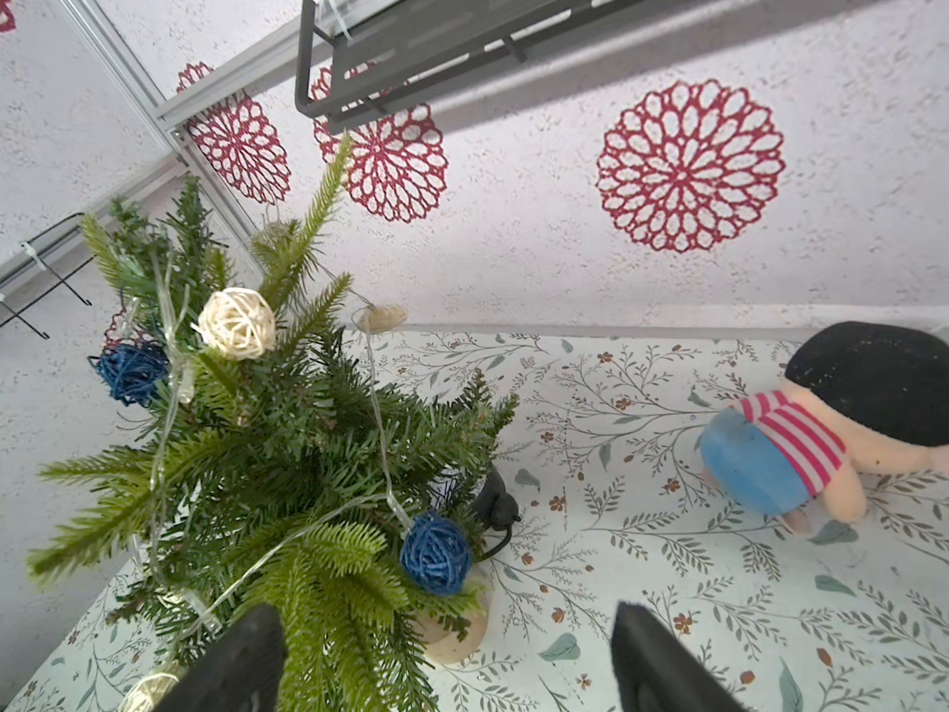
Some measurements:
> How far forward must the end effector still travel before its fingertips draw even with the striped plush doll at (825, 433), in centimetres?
22.1 cm more.
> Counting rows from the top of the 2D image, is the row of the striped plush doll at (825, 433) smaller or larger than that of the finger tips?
The row number is smaller for the striped plush doll at (825, 433).
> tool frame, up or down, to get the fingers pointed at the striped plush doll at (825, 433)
It's down.
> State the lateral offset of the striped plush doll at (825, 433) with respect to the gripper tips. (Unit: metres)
That's 0.275 m right.
